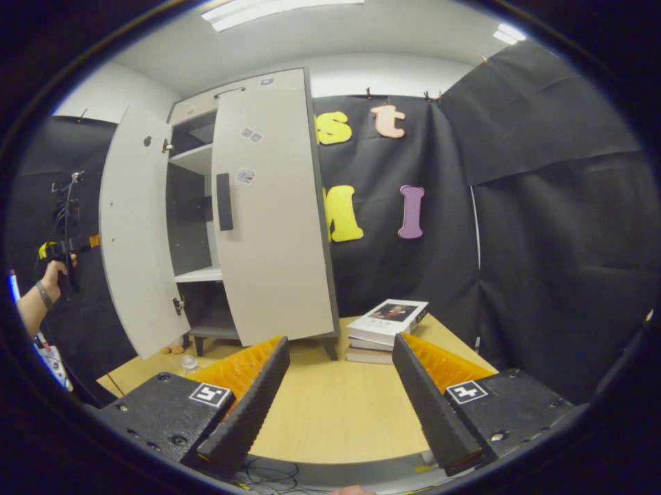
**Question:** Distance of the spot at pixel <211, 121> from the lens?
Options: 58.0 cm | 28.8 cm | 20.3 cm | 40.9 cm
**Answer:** 58.0 cm

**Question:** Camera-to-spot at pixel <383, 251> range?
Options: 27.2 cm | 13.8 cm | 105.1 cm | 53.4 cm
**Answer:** 105.1 cm

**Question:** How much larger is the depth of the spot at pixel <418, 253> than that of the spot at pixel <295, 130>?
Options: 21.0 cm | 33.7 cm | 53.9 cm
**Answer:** 53.9 cm

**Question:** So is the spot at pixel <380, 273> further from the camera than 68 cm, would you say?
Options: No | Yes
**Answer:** Yes

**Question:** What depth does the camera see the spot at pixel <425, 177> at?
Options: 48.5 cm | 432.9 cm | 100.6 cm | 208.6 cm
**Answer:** 100.6 cm

